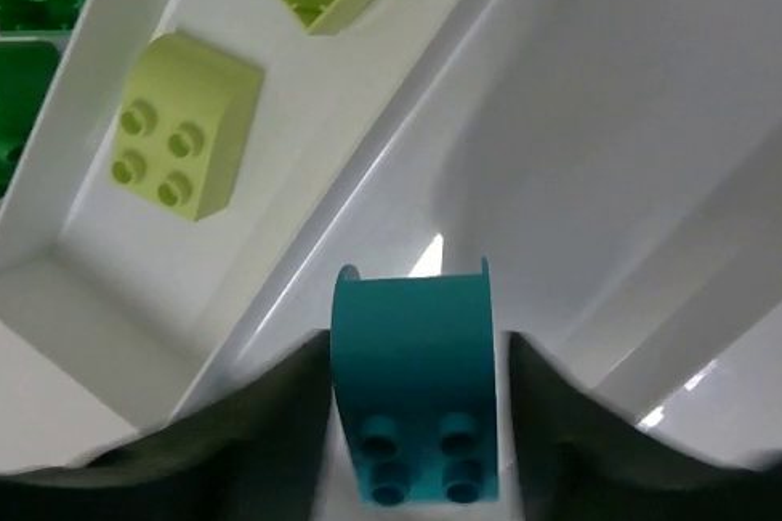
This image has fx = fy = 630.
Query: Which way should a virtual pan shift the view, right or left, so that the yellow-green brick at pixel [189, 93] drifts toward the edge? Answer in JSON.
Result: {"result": "right"}
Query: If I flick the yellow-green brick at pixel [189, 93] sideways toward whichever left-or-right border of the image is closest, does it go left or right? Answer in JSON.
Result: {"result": "left"}
